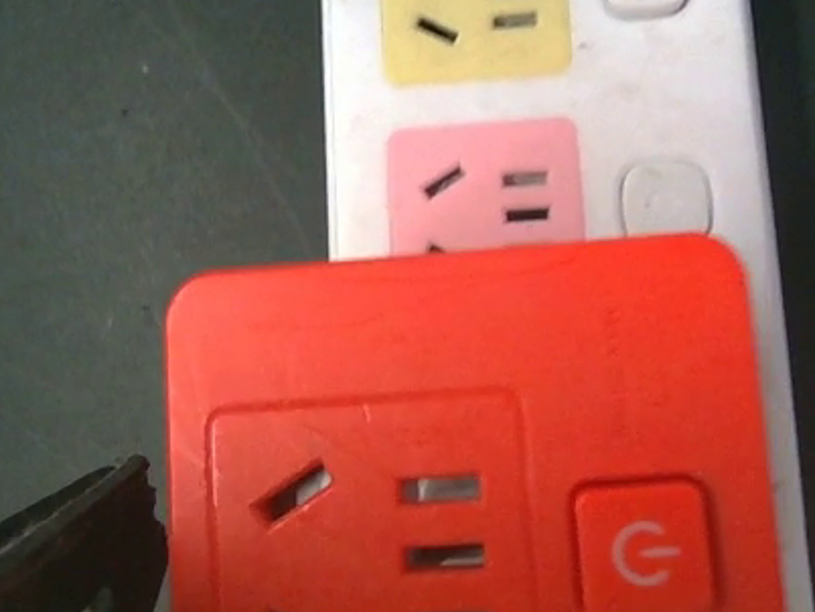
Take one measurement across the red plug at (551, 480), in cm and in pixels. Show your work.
Actual size ≈ 5.8 cm
Edge pixels: (171, 489), (767, 475)
Size in pixels = √((767 − 171)² + (489 − 475)²) = 596 px
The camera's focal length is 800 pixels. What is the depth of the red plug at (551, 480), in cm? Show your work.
Depth = focal length × actual size ÷ size in pixels = 800 × 5.8 ÷ 596 = 7.8 cm
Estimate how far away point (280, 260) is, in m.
0.17
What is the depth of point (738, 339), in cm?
7.7
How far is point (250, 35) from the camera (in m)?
0.18
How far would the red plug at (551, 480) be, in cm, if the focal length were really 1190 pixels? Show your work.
Depth = focal length × actual size ÷ size in pixels = 1190 × 5.8 ÷ 596 = 11.6 cm
